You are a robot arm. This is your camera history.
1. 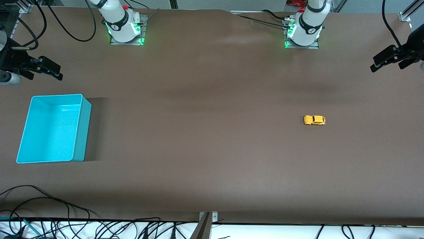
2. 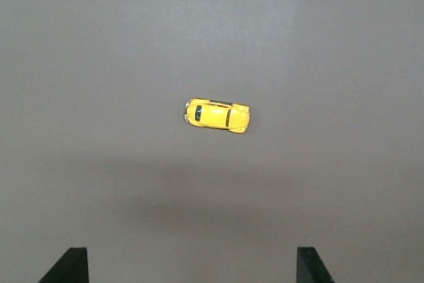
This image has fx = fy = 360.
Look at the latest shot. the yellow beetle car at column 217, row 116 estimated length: 4 inches
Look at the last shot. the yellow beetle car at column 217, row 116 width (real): 2 inches
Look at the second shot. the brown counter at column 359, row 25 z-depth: 23 inches
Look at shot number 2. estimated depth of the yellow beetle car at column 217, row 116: 23 inches
